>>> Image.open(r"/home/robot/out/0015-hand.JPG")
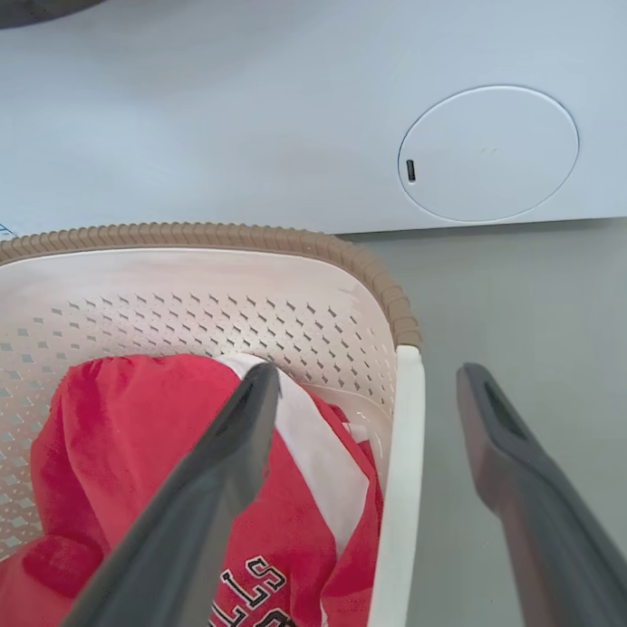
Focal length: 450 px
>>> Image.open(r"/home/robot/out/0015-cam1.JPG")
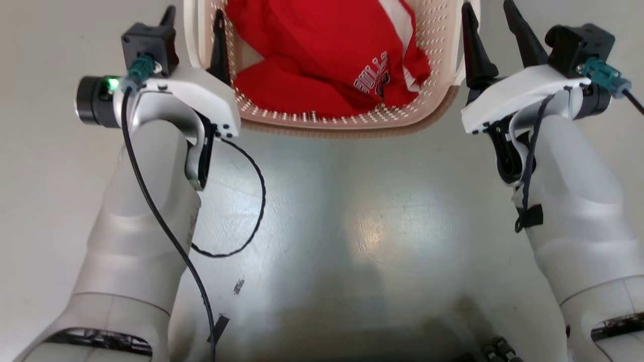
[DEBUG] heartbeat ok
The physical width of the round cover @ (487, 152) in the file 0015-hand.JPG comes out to 118 mm.
